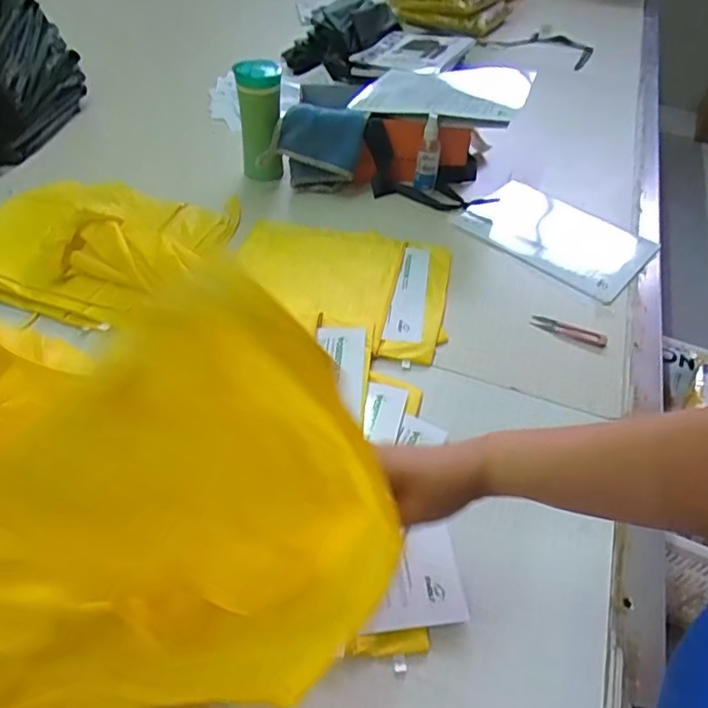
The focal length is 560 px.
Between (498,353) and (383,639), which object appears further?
(498,353)

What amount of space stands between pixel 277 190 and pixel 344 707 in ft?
2.654

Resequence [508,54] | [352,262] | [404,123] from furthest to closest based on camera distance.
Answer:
[508,54], [404,123], [352,262]

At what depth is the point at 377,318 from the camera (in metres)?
0.767

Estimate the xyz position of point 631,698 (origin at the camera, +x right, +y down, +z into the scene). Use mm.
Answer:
(238, 297, 481)

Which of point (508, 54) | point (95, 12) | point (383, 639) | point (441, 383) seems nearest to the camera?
point (383, 639)

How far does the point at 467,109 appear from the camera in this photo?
926mm

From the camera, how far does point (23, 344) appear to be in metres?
0.399

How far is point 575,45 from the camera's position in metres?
1.778

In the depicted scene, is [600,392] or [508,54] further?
[508,54]

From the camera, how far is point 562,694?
471 mm

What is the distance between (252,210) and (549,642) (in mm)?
839

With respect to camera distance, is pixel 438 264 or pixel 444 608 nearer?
pixel 444 608

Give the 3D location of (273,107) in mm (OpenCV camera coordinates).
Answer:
(-131, -404, 916)

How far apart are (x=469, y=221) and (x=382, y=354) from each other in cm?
37.4

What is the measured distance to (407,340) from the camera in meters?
0.746

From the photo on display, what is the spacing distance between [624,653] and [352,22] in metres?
1.273

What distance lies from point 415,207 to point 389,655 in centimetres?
73.0

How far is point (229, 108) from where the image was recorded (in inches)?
49.09

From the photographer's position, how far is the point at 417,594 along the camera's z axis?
0.519 meters

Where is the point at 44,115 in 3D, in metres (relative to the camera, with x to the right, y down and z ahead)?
(-0.595, -0.459, 1.075)

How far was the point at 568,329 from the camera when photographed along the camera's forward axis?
79.5cm

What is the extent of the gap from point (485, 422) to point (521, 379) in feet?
0.242
